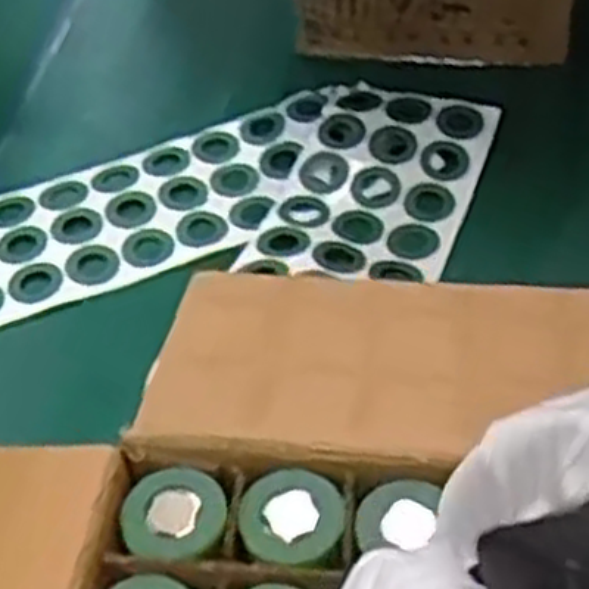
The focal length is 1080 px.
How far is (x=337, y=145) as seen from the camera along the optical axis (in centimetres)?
66.6

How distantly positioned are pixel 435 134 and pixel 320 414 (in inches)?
13.55

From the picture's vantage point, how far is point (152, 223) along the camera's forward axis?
63.8 cm

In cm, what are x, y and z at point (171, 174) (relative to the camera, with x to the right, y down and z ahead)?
(-7.6, -7.4, 66.5)

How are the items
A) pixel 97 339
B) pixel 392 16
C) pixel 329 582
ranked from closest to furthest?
1. pixel 329 582
2. pixel 97 339
3. pixel 392 16

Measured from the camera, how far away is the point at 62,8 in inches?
31.69

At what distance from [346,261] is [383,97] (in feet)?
0.452

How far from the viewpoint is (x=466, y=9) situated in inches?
27.57

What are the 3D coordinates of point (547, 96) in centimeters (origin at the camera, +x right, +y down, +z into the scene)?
(16.6, -13.0, 69.8)

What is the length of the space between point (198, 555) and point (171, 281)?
0.291 metres

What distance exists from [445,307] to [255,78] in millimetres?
462

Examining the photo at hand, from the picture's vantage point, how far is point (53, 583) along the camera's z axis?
0.331 meters

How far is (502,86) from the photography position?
27.42 inches

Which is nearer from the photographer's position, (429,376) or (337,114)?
(429,376)

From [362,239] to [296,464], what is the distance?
0.959 feet

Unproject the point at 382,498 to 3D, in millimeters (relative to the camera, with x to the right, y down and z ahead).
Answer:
(27, 63, 344)

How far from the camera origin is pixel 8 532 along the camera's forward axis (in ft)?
1.122

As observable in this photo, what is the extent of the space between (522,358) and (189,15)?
541 millimetres

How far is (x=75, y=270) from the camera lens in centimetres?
61.7

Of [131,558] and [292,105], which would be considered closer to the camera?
[131,558]

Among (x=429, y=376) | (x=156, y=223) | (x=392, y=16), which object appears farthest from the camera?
(x=392, y=16)

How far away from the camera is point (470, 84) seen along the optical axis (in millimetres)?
702

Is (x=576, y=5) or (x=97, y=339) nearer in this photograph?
(x=97, y=339)
